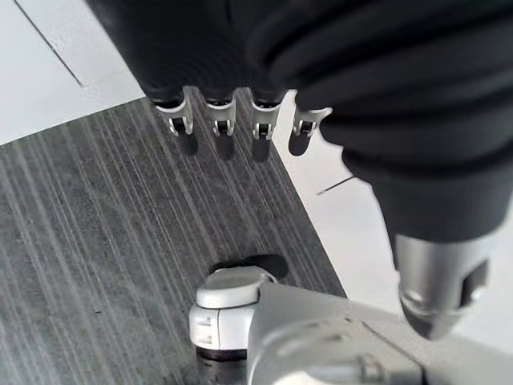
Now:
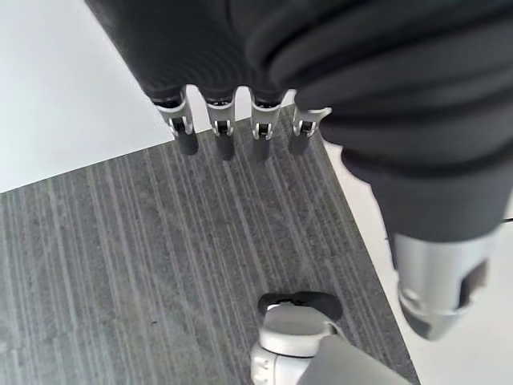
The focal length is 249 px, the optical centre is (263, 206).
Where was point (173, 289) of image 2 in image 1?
[116, 274]
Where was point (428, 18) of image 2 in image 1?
on the gripper
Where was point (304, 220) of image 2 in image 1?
[247, 188]
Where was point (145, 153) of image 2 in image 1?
[63, 129]
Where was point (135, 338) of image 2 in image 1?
[77, 332]
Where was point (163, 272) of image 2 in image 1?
[102, 257]
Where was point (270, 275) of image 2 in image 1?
[219, 245]
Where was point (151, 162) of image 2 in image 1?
[72, 139]
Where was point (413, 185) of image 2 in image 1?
on the gripper
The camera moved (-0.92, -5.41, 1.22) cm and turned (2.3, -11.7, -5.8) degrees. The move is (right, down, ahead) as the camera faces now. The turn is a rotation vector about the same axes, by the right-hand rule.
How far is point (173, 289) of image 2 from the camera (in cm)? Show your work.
In image 1: (116, 274)
Lens distortion: small
Corrected for the turn = (116, 274) rotated by (-2.3, 11.7, 5.8) degrees = (171, 266)
Parallax in y = 266 - 289 = -23 px
Pixels from centre = 266 - 206 = 60 px
Depth = (focal length × move down - pixels from centre × move ahead) / parallax = (249 × (-5.41) - 60 × 1.22) / (-23) = (-1347.09 - 73.2) / (-23) = -1420.29 / (-23) = 61.8 cm
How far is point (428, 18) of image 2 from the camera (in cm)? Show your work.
In image 1: it moves with the camera, so can't triangulate
Estimated depth ≈ 3.6 cm
